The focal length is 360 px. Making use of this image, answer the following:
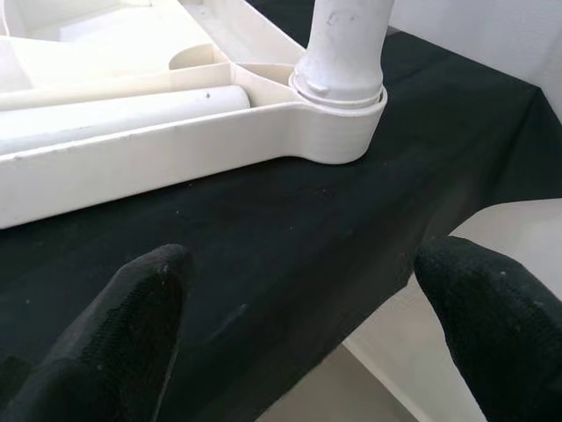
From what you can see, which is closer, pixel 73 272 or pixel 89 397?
pixel 89 397

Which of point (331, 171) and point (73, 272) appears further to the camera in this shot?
point (331, 171)

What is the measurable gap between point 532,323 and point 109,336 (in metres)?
0.074

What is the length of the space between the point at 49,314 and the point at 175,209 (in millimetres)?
68

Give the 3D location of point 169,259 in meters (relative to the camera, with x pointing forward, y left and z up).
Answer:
(0.086, 0.028, -0.012)

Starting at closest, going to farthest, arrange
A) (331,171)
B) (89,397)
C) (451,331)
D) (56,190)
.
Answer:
1. (89,397)
2. (451,331)
3. (56,190)
4. (331,171)

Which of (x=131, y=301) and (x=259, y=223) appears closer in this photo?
(x=131, y=301)

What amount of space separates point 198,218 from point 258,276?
0.042m

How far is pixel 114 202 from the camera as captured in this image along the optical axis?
6.82 inches

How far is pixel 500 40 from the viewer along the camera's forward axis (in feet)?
1.196

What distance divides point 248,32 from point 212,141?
15.0 centimetres

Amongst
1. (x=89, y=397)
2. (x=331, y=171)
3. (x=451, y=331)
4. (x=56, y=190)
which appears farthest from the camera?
(x=331, y=171)

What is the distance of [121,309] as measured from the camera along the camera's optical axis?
0.066m

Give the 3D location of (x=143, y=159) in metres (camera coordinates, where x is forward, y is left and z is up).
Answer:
(0.154, 0.063, 0.023)

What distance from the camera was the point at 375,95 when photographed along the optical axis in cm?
18.1

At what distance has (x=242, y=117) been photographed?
16.3cm

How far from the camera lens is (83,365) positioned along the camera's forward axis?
56 mm

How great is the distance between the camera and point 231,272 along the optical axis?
0.157m

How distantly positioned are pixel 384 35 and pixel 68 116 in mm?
150

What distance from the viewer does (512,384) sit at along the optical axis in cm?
6.4

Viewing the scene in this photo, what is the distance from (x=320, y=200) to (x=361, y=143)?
0.134 feet

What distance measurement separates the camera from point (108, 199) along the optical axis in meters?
0.165

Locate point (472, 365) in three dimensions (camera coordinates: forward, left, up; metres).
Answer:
(0.075, -0.040, -0.033)
